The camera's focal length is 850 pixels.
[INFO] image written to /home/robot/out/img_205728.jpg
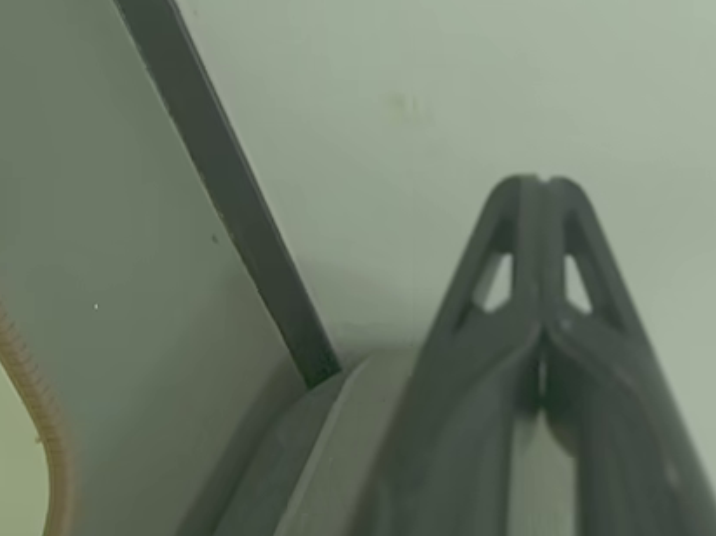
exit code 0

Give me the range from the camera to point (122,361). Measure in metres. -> approx. 0.745 m
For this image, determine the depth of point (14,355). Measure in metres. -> approx. 0.461 m
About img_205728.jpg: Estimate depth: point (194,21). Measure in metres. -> approx. 0.715 m
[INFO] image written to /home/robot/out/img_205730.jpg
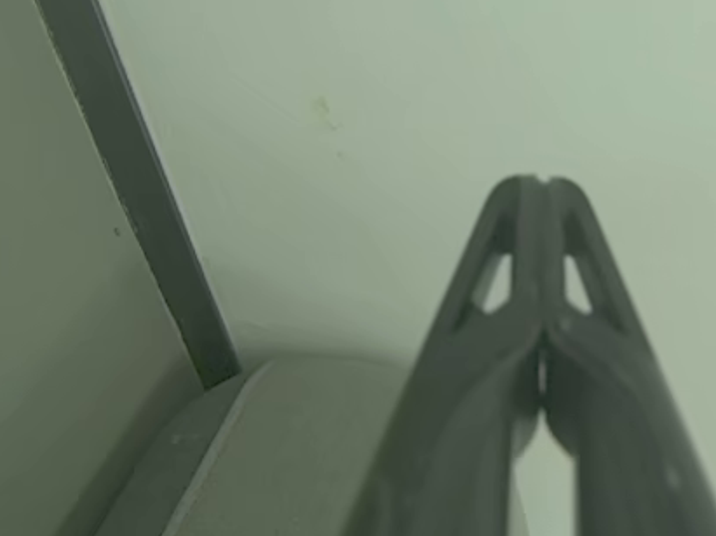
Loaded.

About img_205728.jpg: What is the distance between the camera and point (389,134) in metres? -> approx. 0.723 m
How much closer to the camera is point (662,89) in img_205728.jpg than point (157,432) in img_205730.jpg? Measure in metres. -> 0.296 m
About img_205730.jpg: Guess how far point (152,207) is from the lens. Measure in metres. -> approx. 0.818 m
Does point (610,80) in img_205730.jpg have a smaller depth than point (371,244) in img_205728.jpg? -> yes
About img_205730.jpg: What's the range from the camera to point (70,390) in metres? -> approx. 0.788 m
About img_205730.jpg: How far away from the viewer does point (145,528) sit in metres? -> approx. 0.754 m
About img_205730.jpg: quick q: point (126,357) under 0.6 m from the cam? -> no
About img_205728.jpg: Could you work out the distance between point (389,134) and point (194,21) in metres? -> approx. 0.185 m
